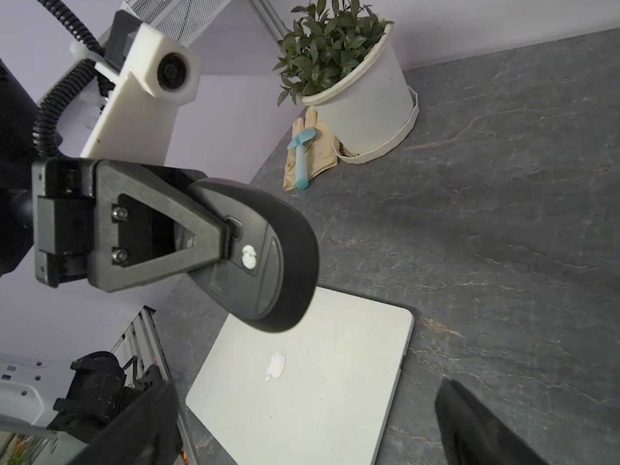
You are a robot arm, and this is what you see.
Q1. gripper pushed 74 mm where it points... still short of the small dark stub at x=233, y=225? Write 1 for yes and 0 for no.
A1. 0

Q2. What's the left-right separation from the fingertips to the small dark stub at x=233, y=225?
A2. 33 mm to the left

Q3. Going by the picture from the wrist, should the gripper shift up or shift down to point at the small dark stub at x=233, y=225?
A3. Up

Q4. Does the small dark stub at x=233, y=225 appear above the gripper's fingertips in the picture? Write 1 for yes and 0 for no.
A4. 1

